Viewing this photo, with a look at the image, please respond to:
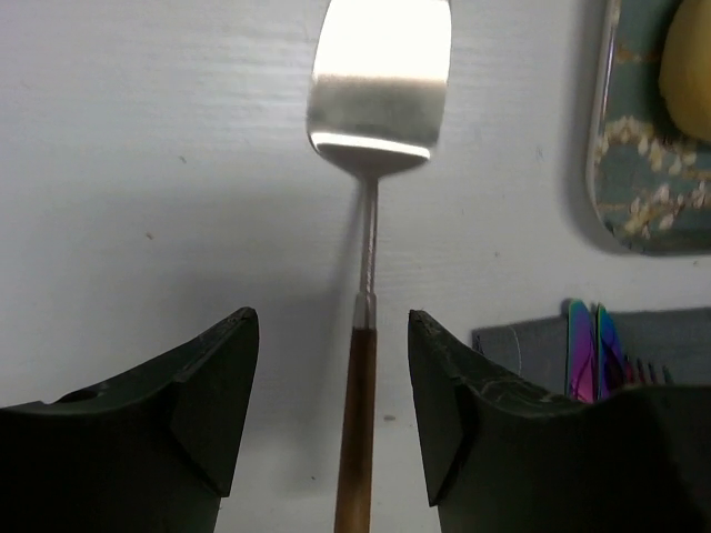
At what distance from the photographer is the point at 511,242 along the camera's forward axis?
0.711ft

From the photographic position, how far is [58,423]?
0.162ft

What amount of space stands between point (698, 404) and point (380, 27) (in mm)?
188

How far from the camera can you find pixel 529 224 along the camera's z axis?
0.22 m

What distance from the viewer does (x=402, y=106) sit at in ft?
0.63

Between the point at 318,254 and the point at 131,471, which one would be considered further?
the point at 318,254

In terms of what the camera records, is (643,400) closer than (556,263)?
Yes

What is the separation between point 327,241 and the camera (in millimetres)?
202

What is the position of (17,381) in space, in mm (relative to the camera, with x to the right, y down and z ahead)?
(-150, 50, 196)

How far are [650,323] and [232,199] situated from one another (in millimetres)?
231

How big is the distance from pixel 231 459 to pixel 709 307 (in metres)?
0.27

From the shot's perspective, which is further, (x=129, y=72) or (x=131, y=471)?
(x=129, y=72)

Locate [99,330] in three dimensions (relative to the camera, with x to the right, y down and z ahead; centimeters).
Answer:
(-11.2, 2.7, 19.6)

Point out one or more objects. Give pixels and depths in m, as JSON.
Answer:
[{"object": "spatula", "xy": [372, 111], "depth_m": 0.191}]

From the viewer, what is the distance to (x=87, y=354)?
0.20 m

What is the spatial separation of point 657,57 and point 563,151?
58 millimetres

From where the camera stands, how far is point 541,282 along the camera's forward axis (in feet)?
0.74

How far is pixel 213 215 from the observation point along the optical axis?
19.1 centimetres
